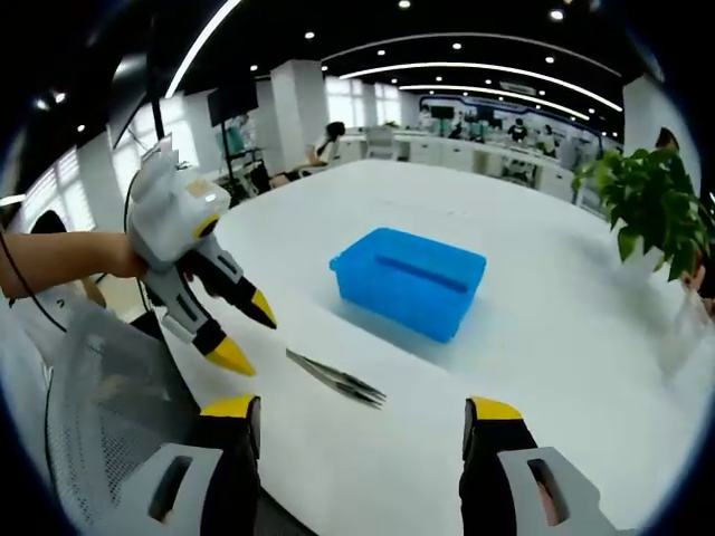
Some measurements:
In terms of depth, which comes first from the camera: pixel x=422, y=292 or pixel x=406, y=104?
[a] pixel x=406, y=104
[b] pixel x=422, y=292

b

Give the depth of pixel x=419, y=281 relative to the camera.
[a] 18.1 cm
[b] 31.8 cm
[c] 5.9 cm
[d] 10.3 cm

b

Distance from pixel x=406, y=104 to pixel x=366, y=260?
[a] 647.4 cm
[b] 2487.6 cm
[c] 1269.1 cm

a

